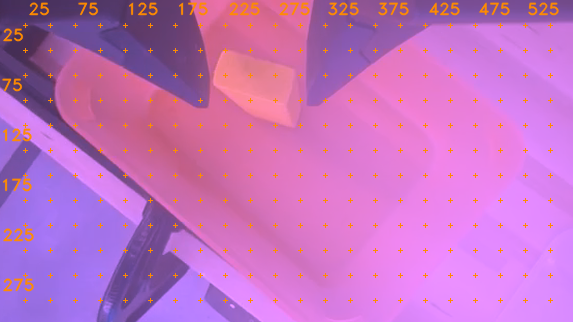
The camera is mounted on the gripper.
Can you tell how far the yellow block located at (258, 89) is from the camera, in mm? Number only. 122
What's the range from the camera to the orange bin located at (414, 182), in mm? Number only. 213
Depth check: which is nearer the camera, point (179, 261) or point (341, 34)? point (341, 34)
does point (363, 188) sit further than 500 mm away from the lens Nope.
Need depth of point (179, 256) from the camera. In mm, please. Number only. 222
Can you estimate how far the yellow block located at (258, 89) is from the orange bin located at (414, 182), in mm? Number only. 135
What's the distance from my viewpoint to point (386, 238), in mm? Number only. 208
